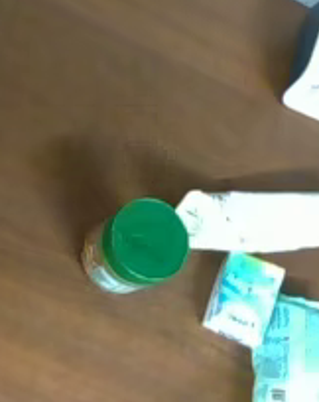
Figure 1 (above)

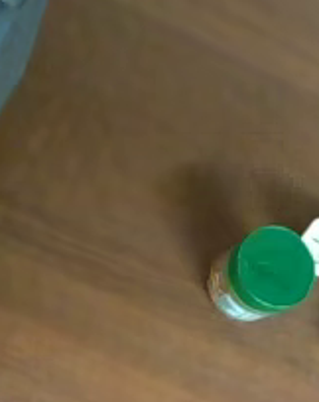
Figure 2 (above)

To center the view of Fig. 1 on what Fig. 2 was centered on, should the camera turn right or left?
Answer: Left.
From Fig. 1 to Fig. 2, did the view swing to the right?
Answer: No.
